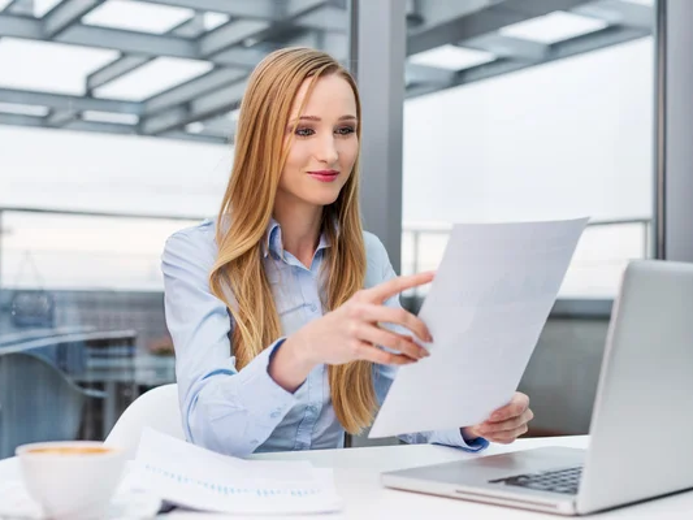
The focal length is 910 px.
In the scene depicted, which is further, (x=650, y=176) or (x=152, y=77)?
(x=650, y=176)

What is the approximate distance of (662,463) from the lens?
1.00 metres

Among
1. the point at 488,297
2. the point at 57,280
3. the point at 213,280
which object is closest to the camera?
the point at 488,297

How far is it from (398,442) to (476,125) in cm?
97

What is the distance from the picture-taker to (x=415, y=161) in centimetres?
259

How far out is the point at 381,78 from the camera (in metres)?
2.48

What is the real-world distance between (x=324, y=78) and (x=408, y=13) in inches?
42.7

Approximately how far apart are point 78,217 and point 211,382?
1161mm

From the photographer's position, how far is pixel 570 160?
9.61 ft

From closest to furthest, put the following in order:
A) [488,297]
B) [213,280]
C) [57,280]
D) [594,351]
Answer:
[488,297]
[213,280]
[57,280]
[594,351]

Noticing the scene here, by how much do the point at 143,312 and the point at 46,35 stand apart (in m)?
0.74

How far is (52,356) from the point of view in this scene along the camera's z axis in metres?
2.28

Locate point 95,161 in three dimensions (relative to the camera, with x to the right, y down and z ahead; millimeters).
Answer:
(-627, -245, 2269)

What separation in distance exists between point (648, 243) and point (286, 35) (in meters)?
1.56

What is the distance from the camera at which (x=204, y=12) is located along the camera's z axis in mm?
2356

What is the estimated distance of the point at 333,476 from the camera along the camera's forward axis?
112 centimetres

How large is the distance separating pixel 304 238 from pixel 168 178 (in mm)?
757

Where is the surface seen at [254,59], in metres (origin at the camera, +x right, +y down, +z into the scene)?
(-0.25, -0.53, 2.42)

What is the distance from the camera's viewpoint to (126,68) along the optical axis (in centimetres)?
230

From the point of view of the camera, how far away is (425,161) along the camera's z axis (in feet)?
8.58

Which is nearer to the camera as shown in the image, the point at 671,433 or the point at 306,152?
the point at 671,433

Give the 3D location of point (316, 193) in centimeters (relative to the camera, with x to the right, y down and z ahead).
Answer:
(-5, -11, 156)

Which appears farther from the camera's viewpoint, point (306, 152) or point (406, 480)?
point (306, 152)
